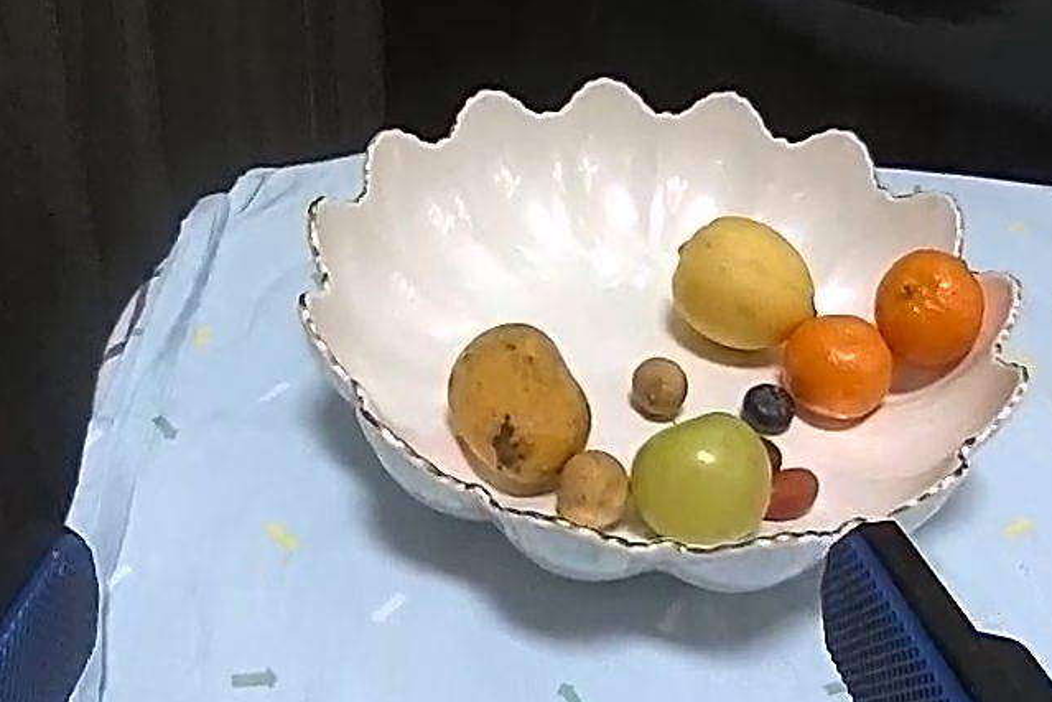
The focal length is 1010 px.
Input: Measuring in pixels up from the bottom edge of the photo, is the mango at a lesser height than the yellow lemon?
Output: yes
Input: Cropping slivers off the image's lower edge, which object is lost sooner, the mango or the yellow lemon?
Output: the mango
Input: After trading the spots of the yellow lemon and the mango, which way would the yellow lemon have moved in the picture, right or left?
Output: left
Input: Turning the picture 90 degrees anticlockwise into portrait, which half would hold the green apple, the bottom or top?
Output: top
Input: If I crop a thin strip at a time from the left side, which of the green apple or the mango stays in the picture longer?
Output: the green apple
